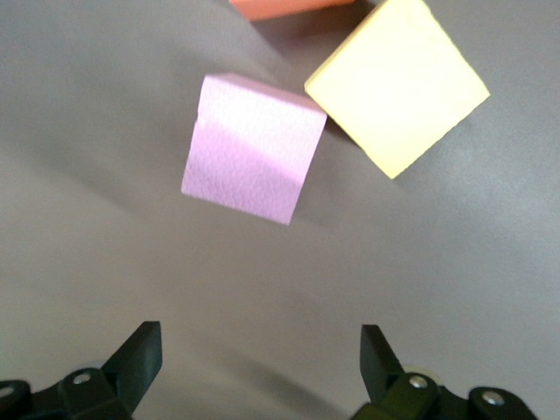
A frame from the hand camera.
Along the approach vector, what's the offset from the TCP to the pale purple block at x=257, y=130? -> 0.6 cm
In the wrist cam view, is the pale purple block at x=257, y=130 up or down from where the gripper points, and by how much? -> 10.2 cm up
to reach the yellow block at x=397, y=85 do the jaws go right? Return a boolean. -> True
